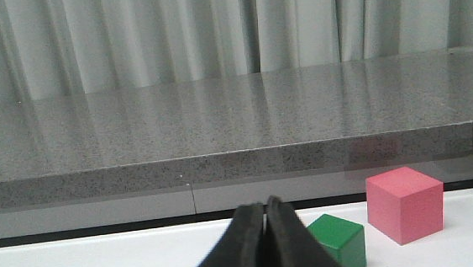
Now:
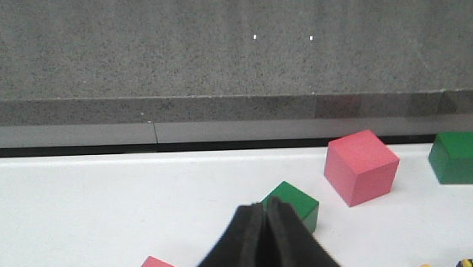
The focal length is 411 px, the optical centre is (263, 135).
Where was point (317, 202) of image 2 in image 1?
[360, 226]
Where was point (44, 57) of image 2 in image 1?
[95, 145]
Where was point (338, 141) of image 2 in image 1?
[375, 177]
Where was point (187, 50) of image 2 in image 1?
[222, 127]
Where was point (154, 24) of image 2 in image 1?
[192, 117]
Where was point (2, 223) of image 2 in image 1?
out of view
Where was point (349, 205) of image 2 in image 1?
[401, 244]
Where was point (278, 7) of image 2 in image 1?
[302, 94]
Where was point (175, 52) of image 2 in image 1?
[210, 129]
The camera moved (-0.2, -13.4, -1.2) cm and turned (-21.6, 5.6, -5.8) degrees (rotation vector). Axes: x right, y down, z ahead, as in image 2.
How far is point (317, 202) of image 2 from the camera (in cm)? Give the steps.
Match in image 1: (360, 226)
Lens distortion: small
With the camera's turn undone = (360, 226) rotated by (21.6, -5.6, 5.8) degrees = (315, 76)
Disparity in y = 76 - 202 = -126 px
Pixels from centre = 76 - 135 = -59 px
Depth = (focal length × move down - pixels from centre × move ahead) / disparity = (411 × (-13.4) - (-59) × (-1.2)) / (-126) = (-5507.4 - 70.8) / (-126) = -5578.2 / (-126) = 44.3 cm
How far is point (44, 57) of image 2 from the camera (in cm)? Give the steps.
Match in image 1: (95, 145)
Lens distortion: small
With the camera's turn undone = (95, 145) rotated by (21.6, -5.6, 5.8) degrees = (39, -42)
Disparity in y = -42 - 57 = -99 px
Pixels from centre = -42 - 135 = -177 px
Depth = (focal length × move down - pixels from centre × move ahead) / disparity = (411 × (-13.4) - (-177) × (-1.2)) / (-99) = (-5507.4 - 212.4) / (-99) = -5719.8 / (-99) = 57.8 cm
